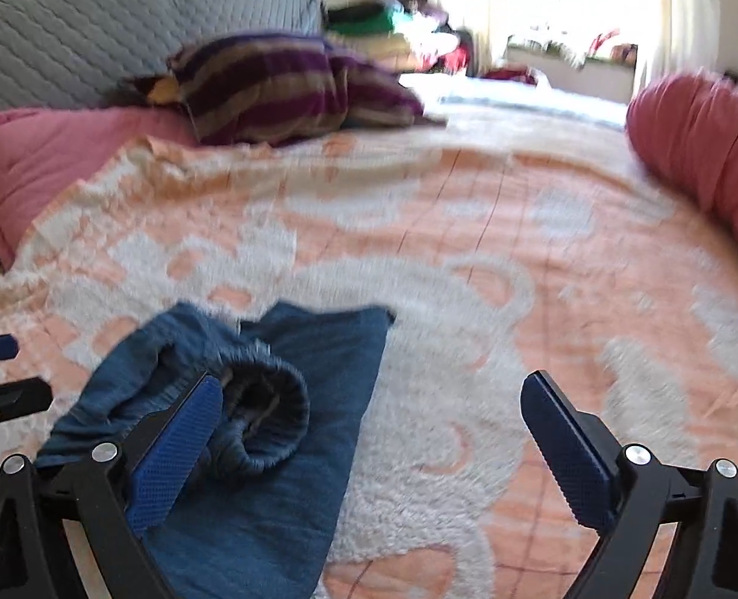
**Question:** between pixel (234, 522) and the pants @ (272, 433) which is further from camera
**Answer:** pants @ (272, 433)

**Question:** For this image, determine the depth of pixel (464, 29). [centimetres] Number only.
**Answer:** 189.6

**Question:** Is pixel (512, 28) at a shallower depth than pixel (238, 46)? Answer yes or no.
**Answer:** No.

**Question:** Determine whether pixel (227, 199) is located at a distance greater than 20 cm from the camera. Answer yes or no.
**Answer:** Yes.

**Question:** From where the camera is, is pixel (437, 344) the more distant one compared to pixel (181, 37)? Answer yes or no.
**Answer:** No.

